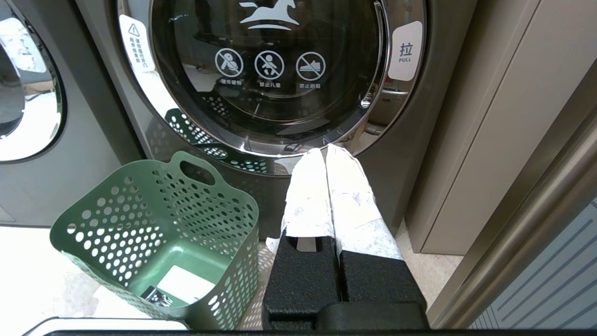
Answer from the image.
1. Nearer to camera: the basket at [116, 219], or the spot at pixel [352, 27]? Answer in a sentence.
The spot at pixel [352, 27] is nearer the lens.
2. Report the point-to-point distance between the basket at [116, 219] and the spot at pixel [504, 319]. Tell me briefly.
Straight line: 0.788 m.
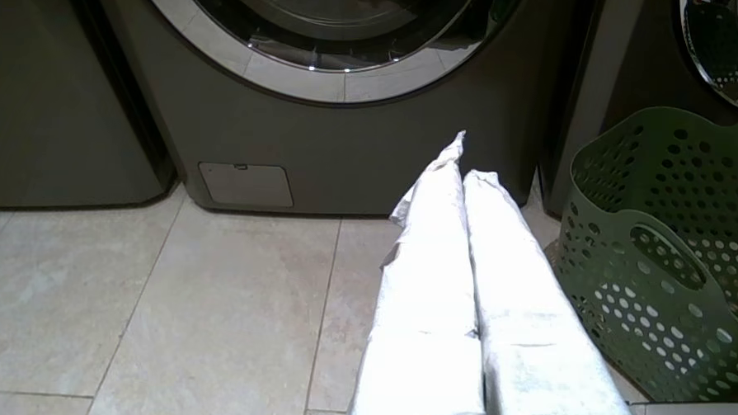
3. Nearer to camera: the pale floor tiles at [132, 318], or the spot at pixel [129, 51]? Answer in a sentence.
The spot at pixel [129, 51] is nearer the lens.
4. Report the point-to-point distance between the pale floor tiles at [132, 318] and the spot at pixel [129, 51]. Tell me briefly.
Straight line: 0.457 m.
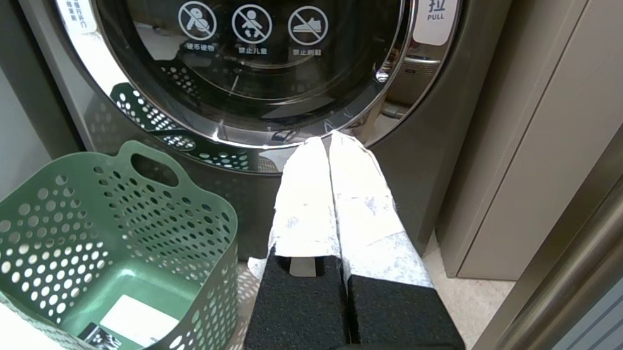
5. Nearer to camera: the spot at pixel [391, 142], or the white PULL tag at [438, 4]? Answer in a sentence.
The white PULL tag at [438, 4] is nearer the lens.
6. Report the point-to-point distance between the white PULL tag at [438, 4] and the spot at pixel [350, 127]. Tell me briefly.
Straight line: 0.212 m.
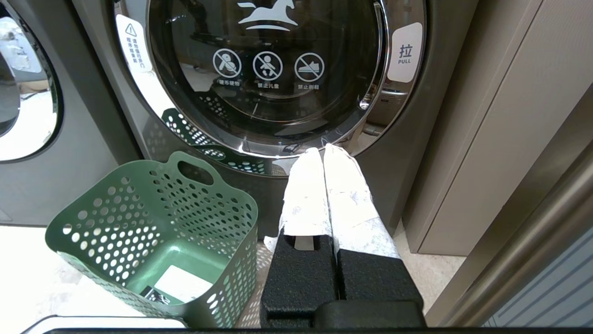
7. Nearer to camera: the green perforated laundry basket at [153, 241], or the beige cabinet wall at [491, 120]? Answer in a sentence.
The beige cabinet wall is nearer the lens.
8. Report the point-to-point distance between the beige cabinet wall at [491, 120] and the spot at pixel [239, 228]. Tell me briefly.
Straight line: 0.591 m.
